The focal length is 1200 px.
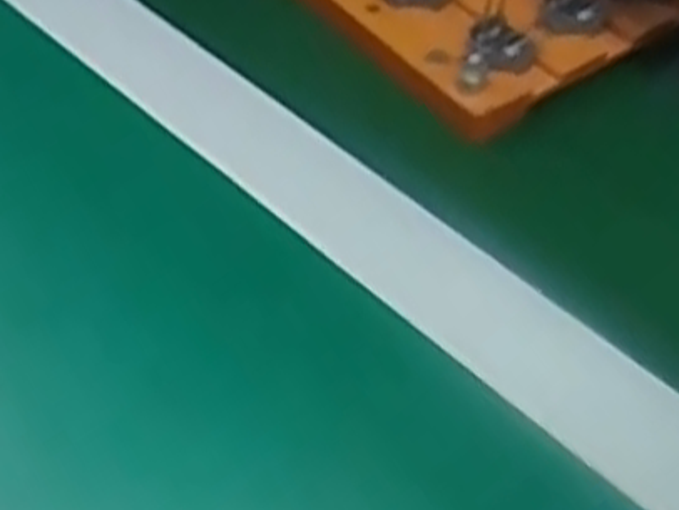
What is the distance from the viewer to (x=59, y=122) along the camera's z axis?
1.344ft

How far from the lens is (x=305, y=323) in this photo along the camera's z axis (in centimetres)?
40.7

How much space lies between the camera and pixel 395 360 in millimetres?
414

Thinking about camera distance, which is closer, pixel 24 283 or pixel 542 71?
pixel 24 283

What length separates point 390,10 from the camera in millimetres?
488

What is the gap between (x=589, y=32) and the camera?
479mm

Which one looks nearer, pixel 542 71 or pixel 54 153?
pixel 54 153

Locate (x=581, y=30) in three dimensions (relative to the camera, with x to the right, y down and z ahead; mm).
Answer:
(97, -90, 480)

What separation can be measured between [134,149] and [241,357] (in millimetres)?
79

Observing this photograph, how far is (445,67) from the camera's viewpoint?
0.46 m

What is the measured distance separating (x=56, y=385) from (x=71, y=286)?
3.2cm

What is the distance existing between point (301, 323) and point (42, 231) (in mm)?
92

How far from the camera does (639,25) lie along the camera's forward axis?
0.48m

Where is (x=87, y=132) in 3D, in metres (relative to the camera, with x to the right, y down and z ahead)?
(-0.086, -0.042, 0.408)

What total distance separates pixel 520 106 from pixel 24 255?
19.0 centimetres

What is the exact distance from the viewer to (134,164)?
401 mm

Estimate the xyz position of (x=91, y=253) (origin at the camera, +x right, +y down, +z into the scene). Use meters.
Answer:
(-0.082, -0.001, 0.394)

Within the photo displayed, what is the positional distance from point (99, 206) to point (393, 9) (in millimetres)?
160

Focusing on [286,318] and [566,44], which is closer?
[286,318]

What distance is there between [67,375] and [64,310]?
2.1 centimetres

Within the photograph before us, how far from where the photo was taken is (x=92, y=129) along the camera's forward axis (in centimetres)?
40.8
